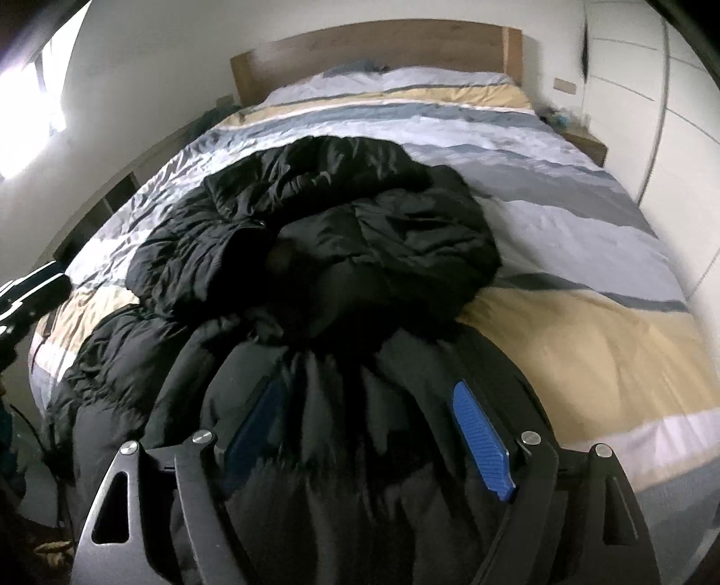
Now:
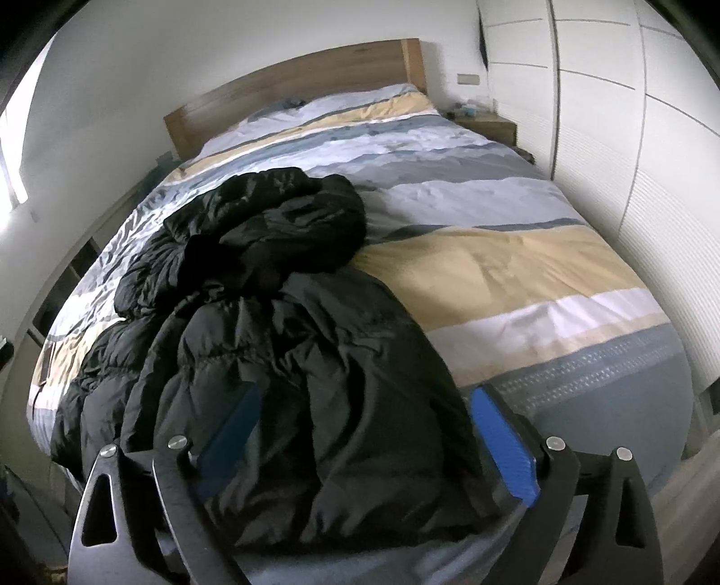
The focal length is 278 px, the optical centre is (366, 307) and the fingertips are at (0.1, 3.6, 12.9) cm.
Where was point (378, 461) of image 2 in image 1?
out of view
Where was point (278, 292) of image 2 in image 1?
[371, 356]
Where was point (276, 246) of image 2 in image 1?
[380, 280]
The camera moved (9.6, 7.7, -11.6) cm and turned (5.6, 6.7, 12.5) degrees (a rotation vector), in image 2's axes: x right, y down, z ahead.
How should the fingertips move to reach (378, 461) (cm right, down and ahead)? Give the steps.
Match in image 1: out of view, so can't triangulate
Depth by eye ≈ 16.3 cm
Right of the camera ≈ 0.8 cm
Down from the camera ≈ 10.2 cm
From the fingertips = (right, down, depth) - fingertips = (0.8, 10.2, 16.3) - (0.1, 3.6, 12.9) = (0.7, 6.6, 3.4) cm
Between the fingers? no
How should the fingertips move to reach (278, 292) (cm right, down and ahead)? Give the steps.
Match in image 1: (371, 356)
Lens distortion: small
Without the rotation = (371, 356) rotated by (-5.6, -6.7, -12.5) degrees = (352, 386)
Parallax in y = 386 - 292 = 94 px
Pixels from centre = 386 - 307 = 79 px
Depth = (focal length * move down - pixels from centre * move ahead) / parallax = (278 * 7.7 - 79 * (-11.6)) / 94 = (2140.6 - (-916.4)) / 94 = 3057 / 94 = 32.5 cm
Right of the camera ≈ -10.8 cm
Down from the camera ≈ -1.8 cm
From the fingertips = (right, down, depth) - fingertips = (-10.8, -1.8, 32.5) - (0.1, 3.6, 12.9) = (-10.9, -5.4, 19.6) cm
Between the fingers? no
